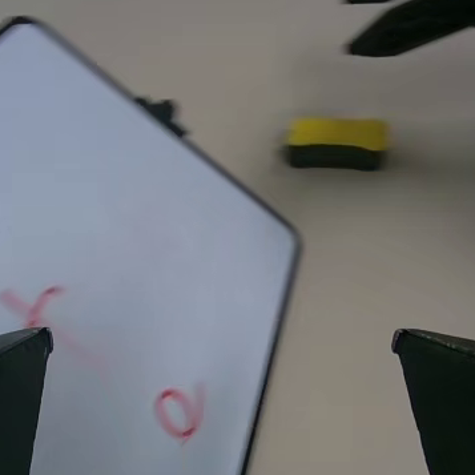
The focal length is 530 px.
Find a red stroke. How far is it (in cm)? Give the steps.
Pixel: (192, 409)
Edges: (179, 390), (179, 439)
Span in pixels = 439 - 390 = 49 px
Physical span ≈ 2.3 cm
Distance = focal length * physical span / span in pixels = 530 * 2.3 / 49 = 24.9 cm
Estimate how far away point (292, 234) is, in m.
0.34
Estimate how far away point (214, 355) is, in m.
0.28
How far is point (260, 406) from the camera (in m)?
0.27
